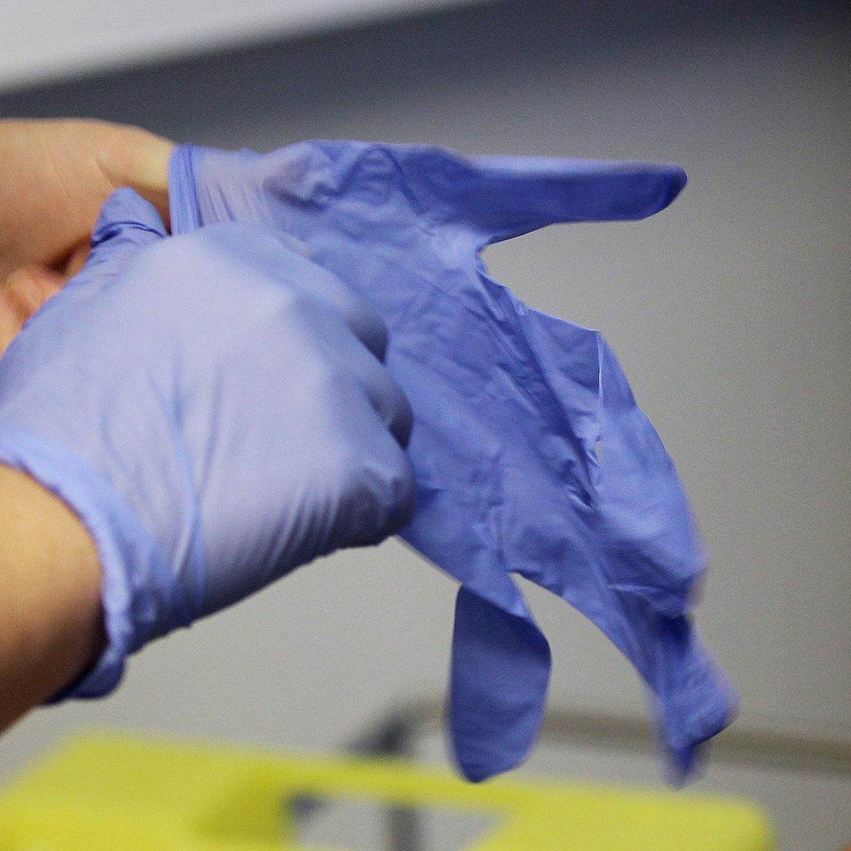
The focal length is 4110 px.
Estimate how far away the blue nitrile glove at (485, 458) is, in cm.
126.6
